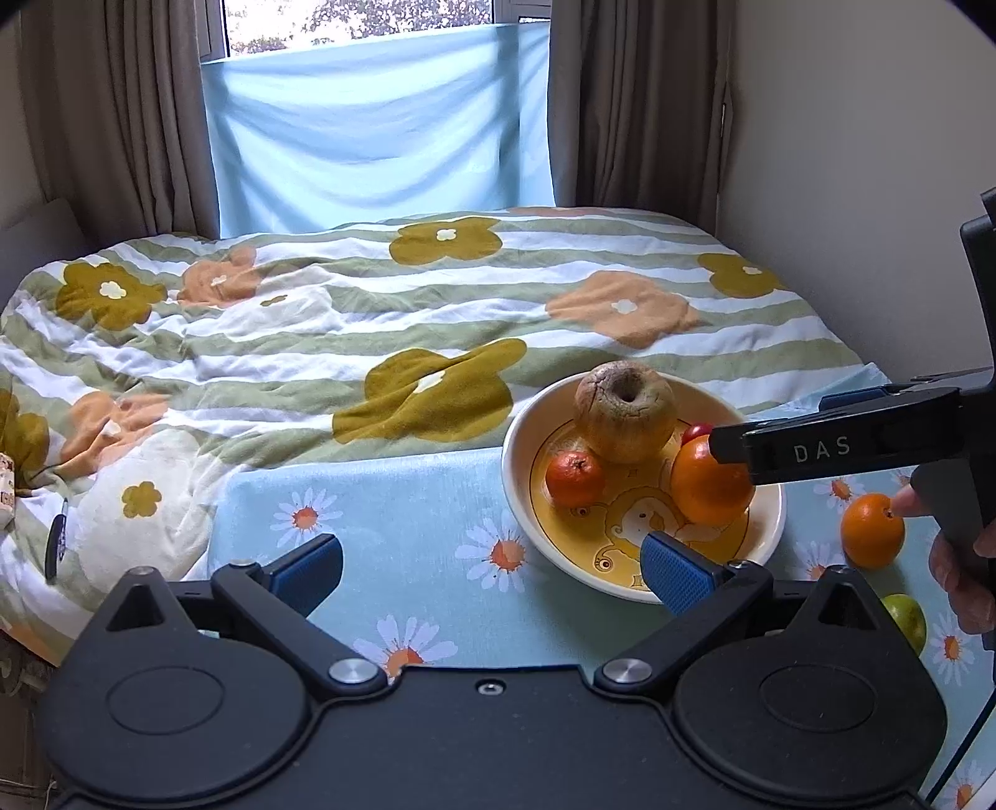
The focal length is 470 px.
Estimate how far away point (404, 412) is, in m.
0.626
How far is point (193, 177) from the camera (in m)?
1.075
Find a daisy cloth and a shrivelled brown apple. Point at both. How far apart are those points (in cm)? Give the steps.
Daisy cloth: at (444, 583), depth ≈ 27.4 cm
Shrivelled brown apple: at (624, 403), depth ≈ 29.4 cm
Gap in the image plane ≈ 16.1 cm
Depth gap = 29.4 - 27.4 = 2.0 cm
Straight-line distance = sqrt(gap in the image plane^2 + depth gap^2) = sqrt(16.1^2 + 2.0^2) = 16.2 cm
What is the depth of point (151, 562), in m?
0.467
